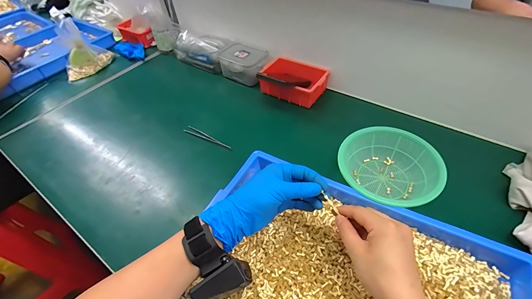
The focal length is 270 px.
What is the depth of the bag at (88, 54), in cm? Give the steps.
Edge pixels: (58, 23), (109, 64)
Real size ~ 19.4 cm
Apparent size = sqrt((109 - 58)**2 + (64 - 23)**2) = 65 px
Distance = focal length * real size / apparent size = 270 * 19.4 / 65 = 80.6 cm
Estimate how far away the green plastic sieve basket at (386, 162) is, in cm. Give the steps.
Edge pixels: (338, 166), (446, 166)
Real size ~ 18.5 cm
Apparent size = 446 - 338 = 108 px
Distance = focal length * real size / apparent size = 270 * 18.5 / 108 = 46.2 cm
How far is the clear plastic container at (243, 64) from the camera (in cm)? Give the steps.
Edge pixels: (217, 54), (262, 68)
Real size ~ 12.5 cm
Apparent size = sqrt((262 - 217)**2 + (68 - 54)**2) = 47 px
Distance = focal length * real size / apparent size = 270 * 12.5 / 47 = 71.8 cm
